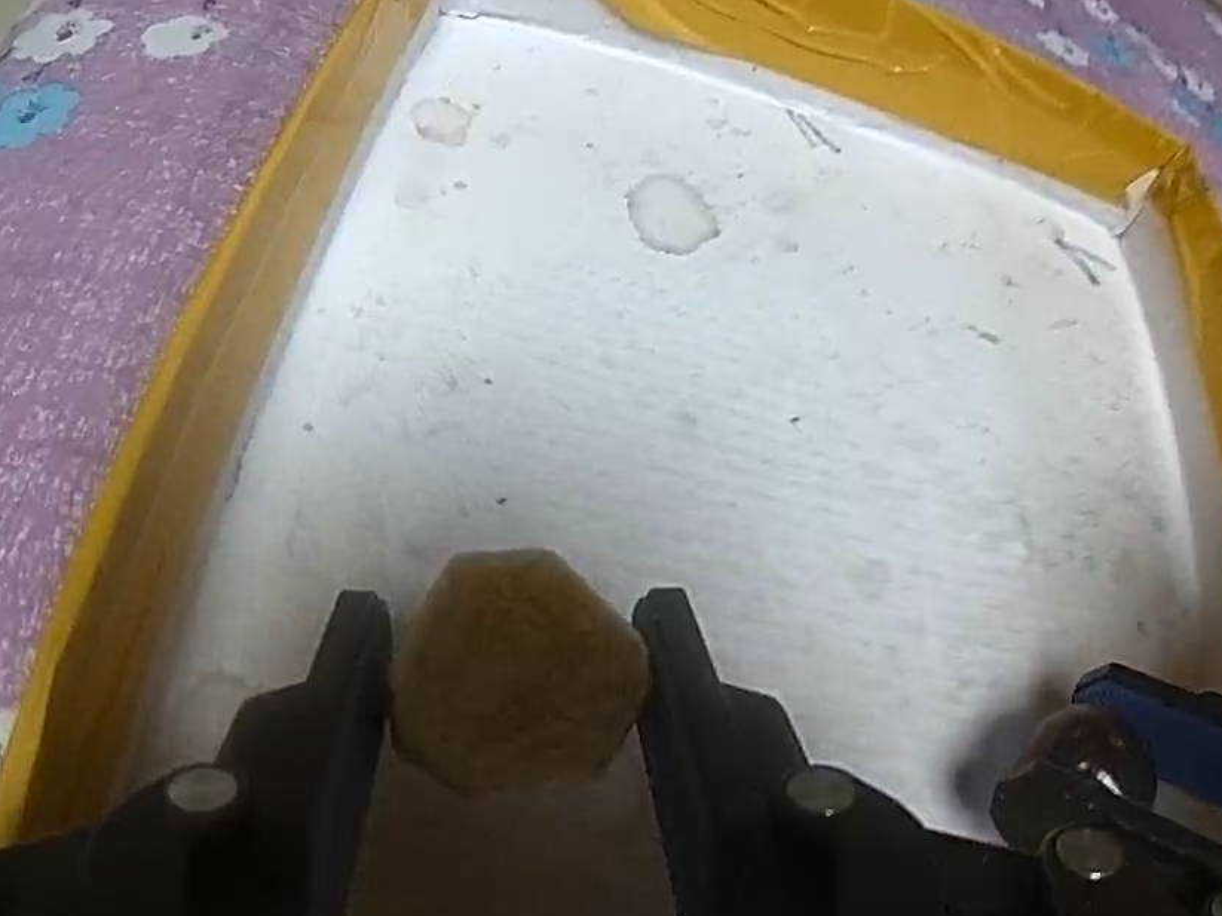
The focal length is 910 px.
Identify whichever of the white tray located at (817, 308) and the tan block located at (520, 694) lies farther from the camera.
the white tray
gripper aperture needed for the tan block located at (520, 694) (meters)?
roughly 0.029 m
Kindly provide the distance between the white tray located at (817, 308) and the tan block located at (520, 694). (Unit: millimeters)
roughly 129 mm
